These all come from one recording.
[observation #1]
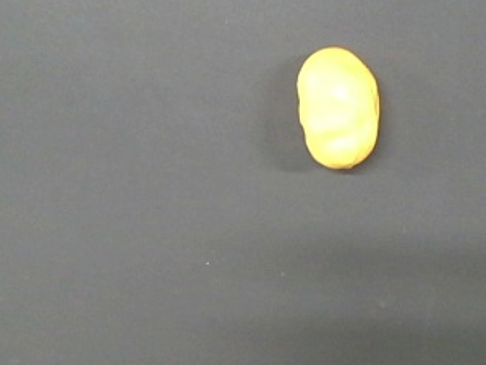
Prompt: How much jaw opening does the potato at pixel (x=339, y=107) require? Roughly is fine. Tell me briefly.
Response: The real-world width of the potato at pixel (x=339, y=107) is close to 0.06 metres.

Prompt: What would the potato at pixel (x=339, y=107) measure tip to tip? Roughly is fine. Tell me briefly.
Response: Measured end to end, the potato at pixel (x=339, y=107) is approximately 0.09 metres.

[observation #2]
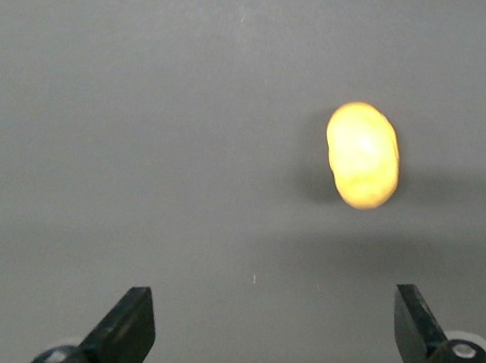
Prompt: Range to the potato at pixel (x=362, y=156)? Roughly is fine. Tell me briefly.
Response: The range from the camera to the potato at pixel (x=362, y=156) is 0.35 metres.

